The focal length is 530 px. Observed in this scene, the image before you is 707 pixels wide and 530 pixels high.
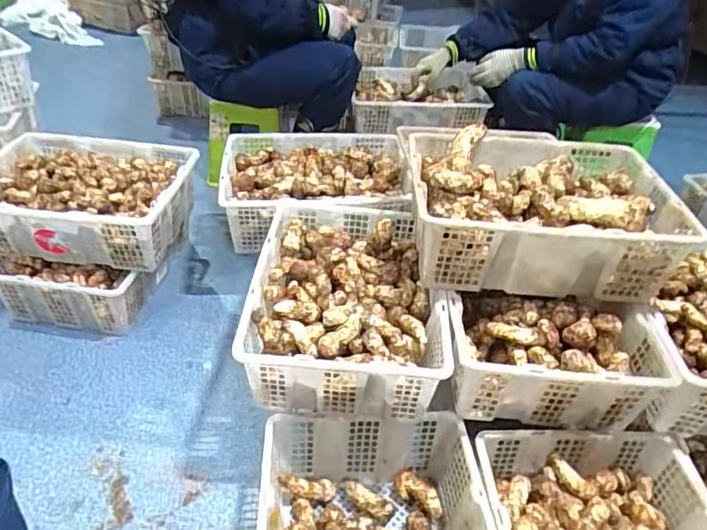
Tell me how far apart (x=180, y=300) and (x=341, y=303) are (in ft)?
1.665

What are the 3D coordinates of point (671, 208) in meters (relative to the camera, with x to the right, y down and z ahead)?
(0.555, -0.099, 0.937)

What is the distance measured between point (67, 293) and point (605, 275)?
1.065m

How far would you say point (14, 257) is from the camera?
3.665ft

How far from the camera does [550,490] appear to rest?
88.3 cm

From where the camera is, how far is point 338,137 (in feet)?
4.640

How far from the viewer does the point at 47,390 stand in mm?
1089

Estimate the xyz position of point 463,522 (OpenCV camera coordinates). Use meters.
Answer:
(0.176, 0.413, 0.851)

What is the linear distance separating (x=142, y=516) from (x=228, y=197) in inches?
24.95

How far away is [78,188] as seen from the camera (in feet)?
3.736

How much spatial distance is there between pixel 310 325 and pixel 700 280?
765 millimetres

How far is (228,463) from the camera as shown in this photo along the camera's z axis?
0.994m

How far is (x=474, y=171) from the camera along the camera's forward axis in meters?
0.988

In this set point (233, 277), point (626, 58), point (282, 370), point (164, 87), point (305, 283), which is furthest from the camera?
point (164, 87)

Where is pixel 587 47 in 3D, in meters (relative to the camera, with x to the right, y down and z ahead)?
(0.638, -0.595, 1.462)

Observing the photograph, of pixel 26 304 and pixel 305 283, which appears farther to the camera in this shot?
pixel 26 304

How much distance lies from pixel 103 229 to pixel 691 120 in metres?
2.341

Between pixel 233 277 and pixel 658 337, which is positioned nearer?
pixel 658 337

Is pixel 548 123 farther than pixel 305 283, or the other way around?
pixel 548 123

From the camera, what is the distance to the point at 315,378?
83.8cm

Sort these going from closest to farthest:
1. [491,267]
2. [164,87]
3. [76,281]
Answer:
1. [491,267]
2. [76,281]
3. [164,87]

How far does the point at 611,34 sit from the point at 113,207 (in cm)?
135.1

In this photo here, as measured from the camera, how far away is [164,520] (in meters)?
0.910
